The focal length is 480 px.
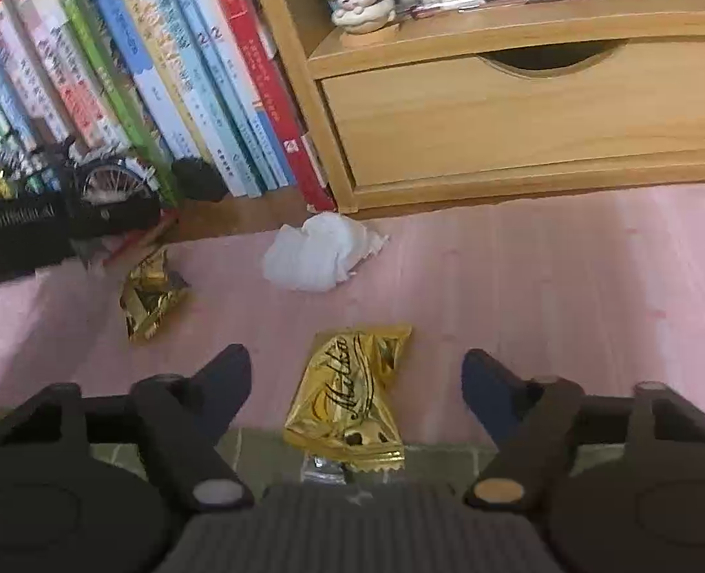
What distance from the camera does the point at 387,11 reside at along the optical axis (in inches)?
7.67

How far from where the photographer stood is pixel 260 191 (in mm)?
313

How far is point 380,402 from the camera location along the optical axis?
15.2 cm

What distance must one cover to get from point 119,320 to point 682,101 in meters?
0.32

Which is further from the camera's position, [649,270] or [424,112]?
[424,112]

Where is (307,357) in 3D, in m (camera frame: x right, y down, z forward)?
(-0.018, 0.029, 0.192)

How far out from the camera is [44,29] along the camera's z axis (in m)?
0.24

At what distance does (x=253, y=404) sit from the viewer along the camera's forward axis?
0.609 feet

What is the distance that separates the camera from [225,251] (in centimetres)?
27.0

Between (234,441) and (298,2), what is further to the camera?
(298,2)

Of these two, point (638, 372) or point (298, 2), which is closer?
point (638, 372)

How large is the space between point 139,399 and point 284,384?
0.11 m

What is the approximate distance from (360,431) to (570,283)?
0.10 meters

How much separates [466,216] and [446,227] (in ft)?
0.04

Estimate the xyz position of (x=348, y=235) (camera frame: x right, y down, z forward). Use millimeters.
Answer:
(-2, -22, 206)

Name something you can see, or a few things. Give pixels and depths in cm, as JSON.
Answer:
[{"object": "drawers", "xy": [541, 117], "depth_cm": 20.8}, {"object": "bicycle", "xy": [108, 175], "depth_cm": 29.2}, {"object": "pink mat", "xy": [625, 279], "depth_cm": 17.0}]

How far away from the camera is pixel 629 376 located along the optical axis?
142 mm

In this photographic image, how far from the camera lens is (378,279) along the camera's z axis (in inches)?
8.48
